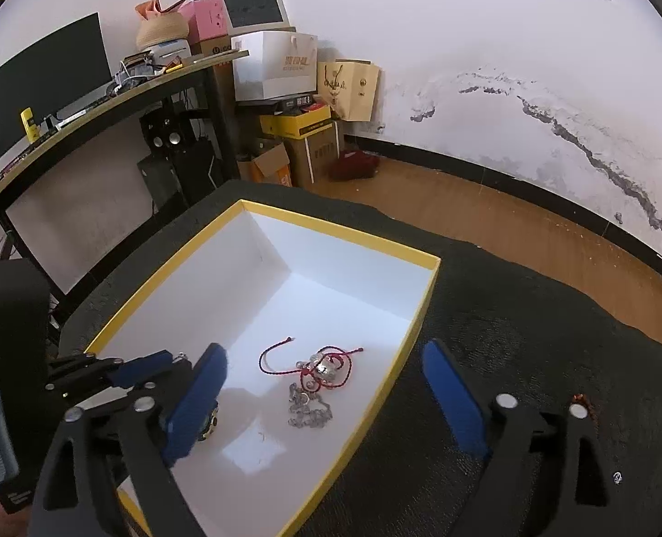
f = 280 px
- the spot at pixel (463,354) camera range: 27 cm
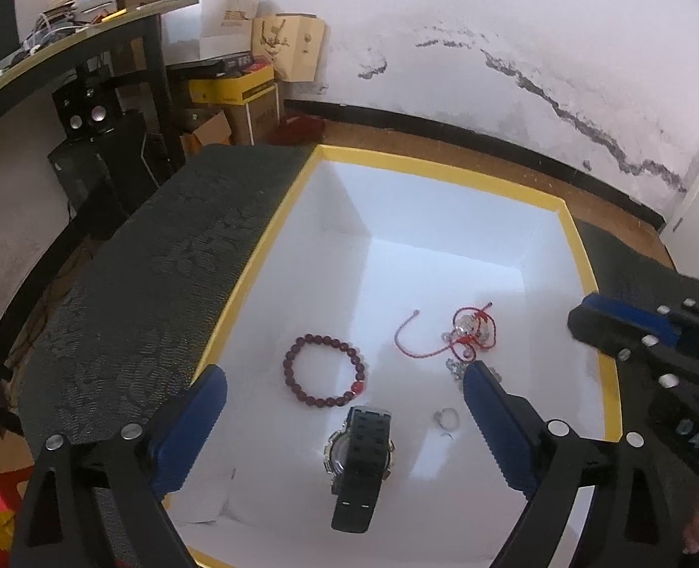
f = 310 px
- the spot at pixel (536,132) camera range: 121 cm
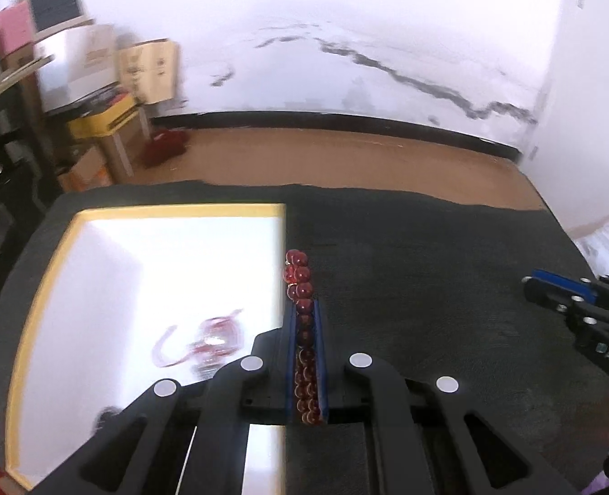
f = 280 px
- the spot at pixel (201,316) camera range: 29 cm
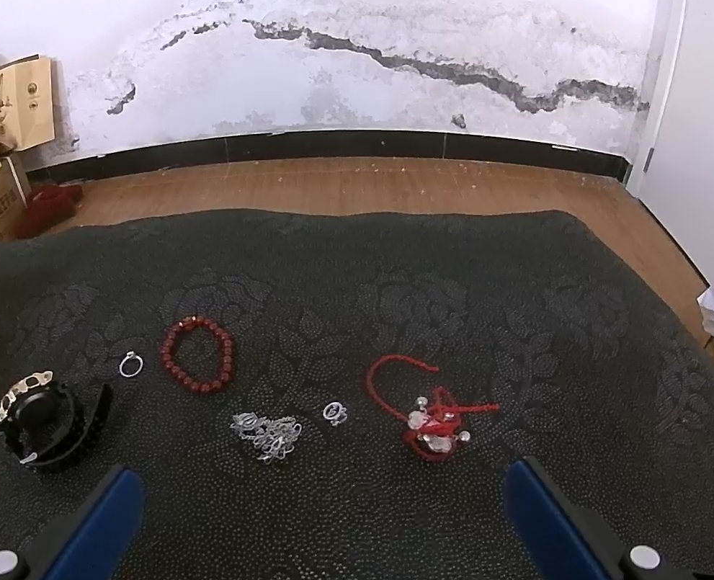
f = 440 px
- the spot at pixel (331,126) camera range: 151 cm
